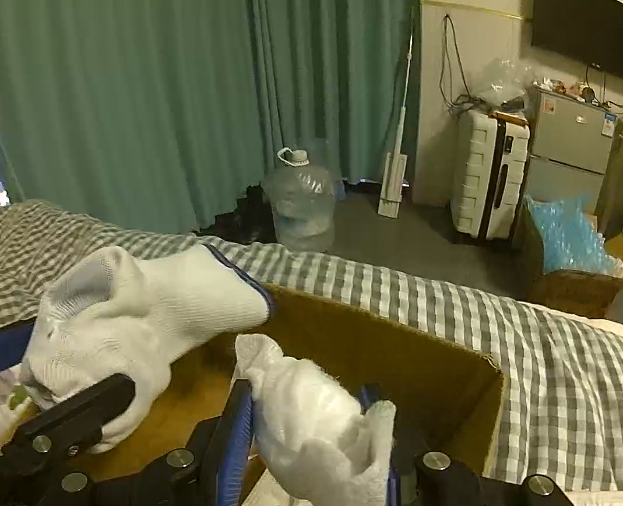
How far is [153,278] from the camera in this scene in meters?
0.143

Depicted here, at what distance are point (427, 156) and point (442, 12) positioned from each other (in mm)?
800

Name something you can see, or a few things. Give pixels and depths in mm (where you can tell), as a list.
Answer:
- water jug [302, 204]
- small fridge [570, 140]: 1180 mm
- grey checked cover [599, 373]: 249 mm
- white suitcase [489, 181]: 1392 mm
- box [396, 350]: 180 mm

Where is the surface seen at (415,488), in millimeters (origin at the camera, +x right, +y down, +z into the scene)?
(25, 54, 68)

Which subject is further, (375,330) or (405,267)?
(405,267)

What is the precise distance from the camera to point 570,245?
1.025 m

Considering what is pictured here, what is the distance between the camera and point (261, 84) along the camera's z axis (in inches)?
74.12

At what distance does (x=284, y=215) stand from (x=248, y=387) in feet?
4.736

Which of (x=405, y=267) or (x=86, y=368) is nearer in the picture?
(x=86, y=368)

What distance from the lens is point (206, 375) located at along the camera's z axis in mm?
267

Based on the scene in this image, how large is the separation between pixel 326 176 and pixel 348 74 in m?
0.693

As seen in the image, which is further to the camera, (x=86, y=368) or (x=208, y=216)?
(x=208, y=216)

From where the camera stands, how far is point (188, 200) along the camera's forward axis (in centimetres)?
155.6

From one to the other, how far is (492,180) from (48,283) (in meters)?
1.541

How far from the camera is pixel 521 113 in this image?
1237 mm

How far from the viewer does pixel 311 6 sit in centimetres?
162.8

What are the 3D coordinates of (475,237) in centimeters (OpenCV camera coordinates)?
(76.4, -8.8, 156.2)

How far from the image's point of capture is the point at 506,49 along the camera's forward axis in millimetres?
1361
